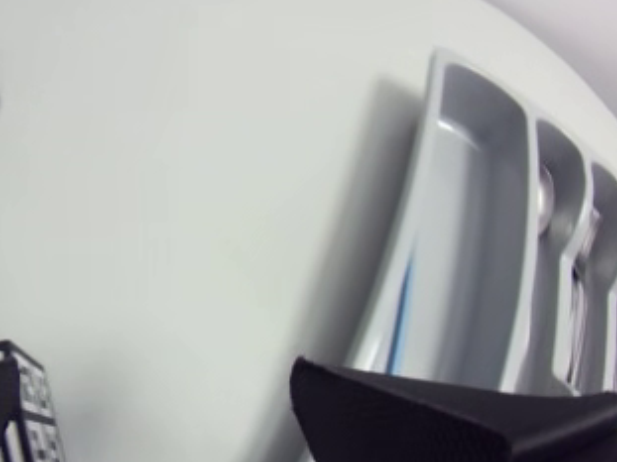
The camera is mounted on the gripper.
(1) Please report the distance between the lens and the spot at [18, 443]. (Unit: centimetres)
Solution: 12.2 centimetres
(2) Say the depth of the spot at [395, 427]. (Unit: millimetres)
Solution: 70 millimetres
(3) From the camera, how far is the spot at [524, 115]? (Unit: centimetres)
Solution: 30.9 centimetres
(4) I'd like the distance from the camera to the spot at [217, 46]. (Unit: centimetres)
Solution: 32.7 centimetres
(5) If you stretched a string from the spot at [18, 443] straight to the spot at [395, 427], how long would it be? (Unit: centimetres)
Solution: 13.2 centimetres
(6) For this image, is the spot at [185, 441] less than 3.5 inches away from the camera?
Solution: nope
